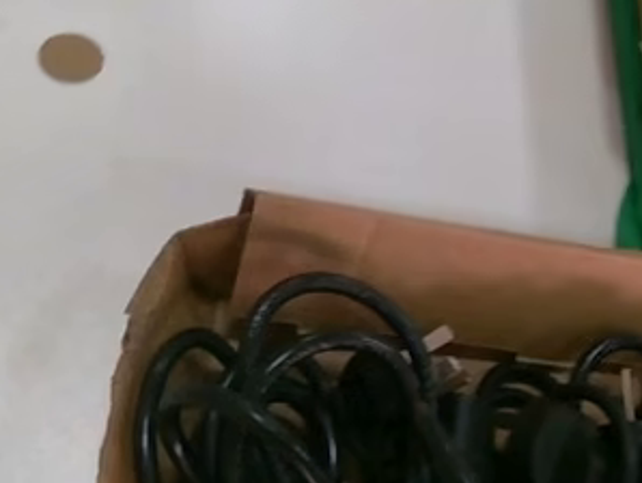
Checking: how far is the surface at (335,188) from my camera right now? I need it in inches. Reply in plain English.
The camera sees the surface at (335,188) at a depth of 14.2 in.
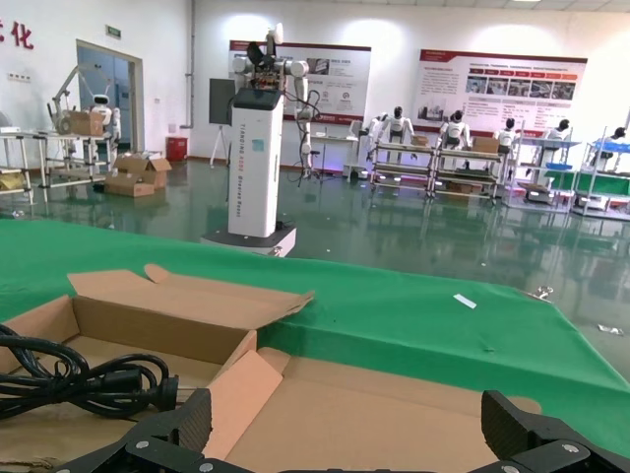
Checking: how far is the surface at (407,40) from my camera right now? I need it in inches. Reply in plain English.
The camera sees the surface at (407,40) at a depth of 233.0 in.
